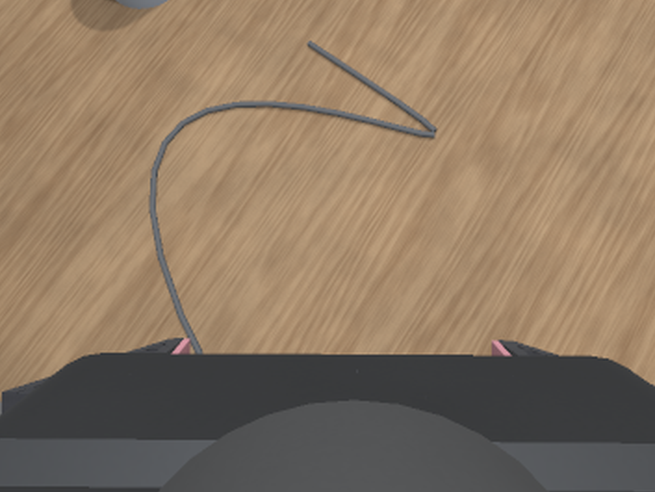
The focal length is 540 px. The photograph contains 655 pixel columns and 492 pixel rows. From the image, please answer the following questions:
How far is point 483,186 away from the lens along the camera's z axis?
381 millimetres

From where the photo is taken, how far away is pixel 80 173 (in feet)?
1.375

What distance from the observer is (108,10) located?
44.8 centimetres

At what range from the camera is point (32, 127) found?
1.419 ft

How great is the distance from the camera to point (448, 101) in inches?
15.59

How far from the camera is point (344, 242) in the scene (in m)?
0.384

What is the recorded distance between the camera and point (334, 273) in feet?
1.250
